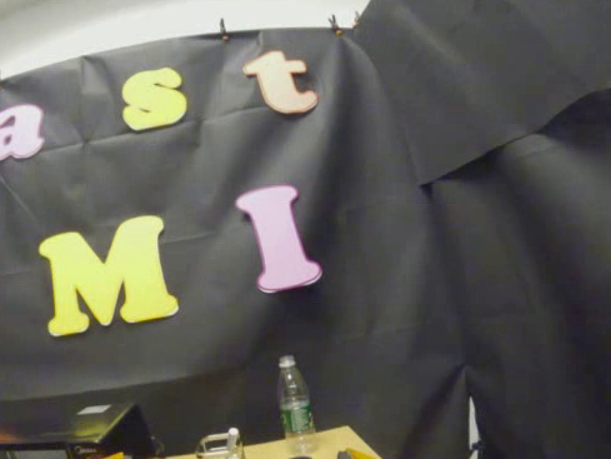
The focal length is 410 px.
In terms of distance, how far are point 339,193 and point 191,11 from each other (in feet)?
4.290

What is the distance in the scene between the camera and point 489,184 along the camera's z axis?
0.847 metres

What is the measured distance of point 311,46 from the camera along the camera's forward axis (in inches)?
50.25

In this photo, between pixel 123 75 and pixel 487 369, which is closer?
pixel 487 369

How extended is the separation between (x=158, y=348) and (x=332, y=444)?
19.62 inches

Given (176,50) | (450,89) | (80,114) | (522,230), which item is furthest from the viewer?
(176,50)

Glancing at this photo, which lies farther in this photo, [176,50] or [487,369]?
[176,50]

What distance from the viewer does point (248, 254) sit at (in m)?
1.002

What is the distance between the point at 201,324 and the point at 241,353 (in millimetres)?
127

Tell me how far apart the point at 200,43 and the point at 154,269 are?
3.051ft

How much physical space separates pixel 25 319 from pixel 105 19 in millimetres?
1638

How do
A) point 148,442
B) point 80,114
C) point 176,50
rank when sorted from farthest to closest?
point 176,50
point 80,114
point 148,442

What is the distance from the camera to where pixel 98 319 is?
89.6cm

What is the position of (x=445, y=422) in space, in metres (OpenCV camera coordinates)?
(0.389, 0.534, 0.890)

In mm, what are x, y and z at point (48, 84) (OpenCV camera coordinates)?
(-836, -627, 1109)

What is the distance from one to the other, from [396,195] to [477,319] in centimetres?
41.4

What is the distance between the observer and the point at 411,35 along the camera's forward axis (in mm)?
1019

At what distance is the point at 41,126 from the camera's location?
1050 mm

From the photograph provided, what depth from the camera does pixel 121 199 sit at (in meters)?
1.028

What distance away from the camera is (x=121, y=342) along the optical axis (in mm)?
889

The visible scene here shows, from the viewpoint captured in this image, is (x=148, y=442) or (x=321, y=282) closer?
(x=148, y=442)

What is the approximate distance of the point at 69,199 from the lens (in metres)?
0.983

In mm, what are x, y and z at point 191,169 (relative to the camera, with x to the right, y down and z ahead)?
(-310, -199, 1091)
